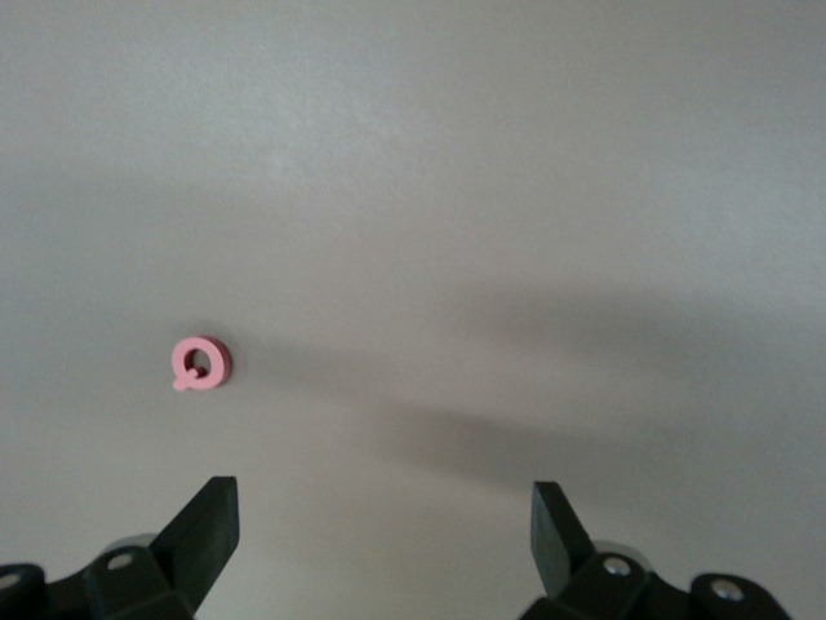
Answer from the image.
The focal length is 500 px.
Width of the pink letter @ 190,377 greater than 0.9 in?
yes
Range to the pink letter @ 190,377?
The pink letter @ 190,377 sits about 11.5 in away.
